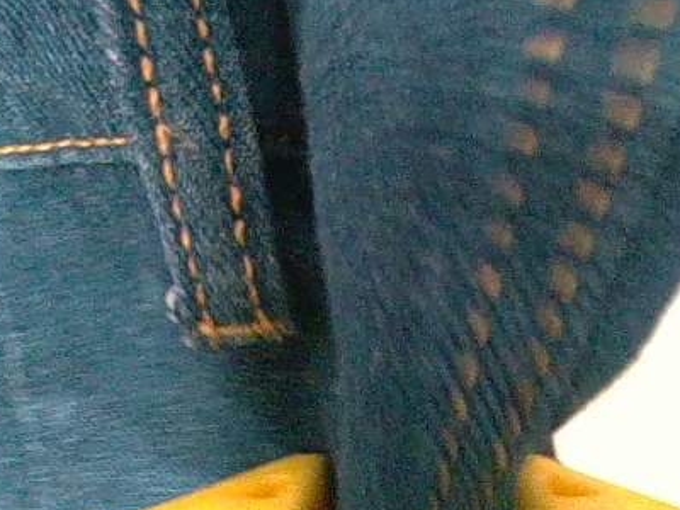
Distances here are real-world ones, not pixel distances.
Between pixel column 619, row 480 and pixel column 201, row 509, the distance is 25.2 centimeters.
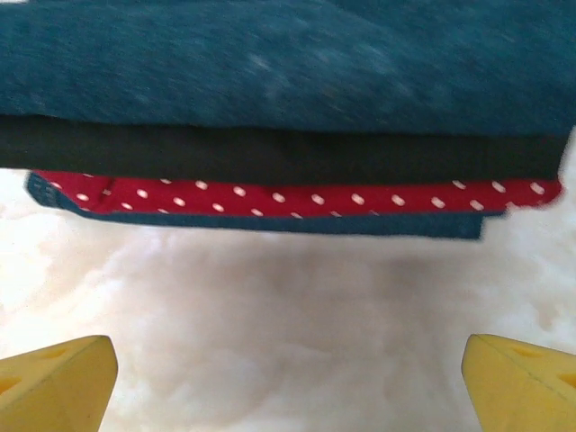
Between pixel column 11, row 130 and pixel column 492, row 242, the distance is 20.7 centimeters.
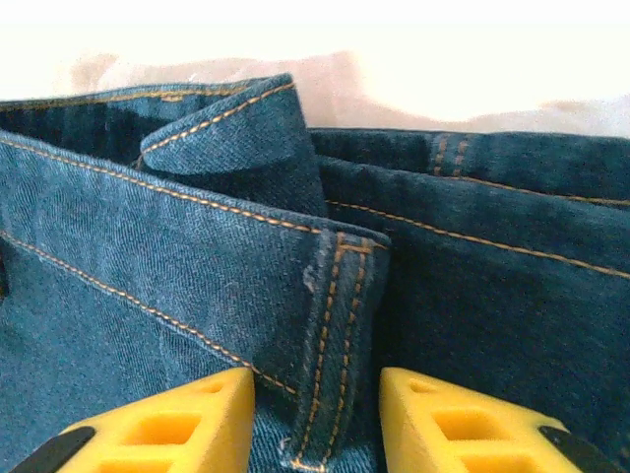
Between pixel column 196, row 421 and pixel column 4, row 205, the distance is 11.3 centimeters.
